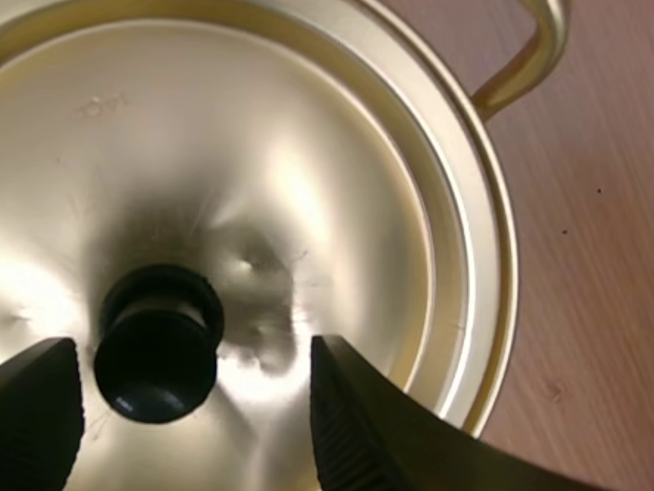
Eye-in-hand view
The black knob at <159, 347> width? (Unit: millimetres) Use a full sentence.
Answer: Side to side, the width of the black knob at <159, 347> is about 22 millimetres.
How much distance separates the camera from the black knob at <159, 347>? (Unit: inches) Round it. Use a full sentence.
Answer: The black knob at <159, 347> lies at roughly 4 inches from the camera.
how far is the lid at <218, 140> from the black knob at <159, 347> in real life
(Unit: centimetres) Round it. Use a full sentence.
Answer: Between the black knob at <159, 347> and the lid at <218, 140>, the distance is 5 centimetres.
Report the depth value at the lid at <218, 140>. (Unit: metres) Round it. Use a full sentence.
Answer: The depth of the lid at <218, 140> is 0.13 metres.
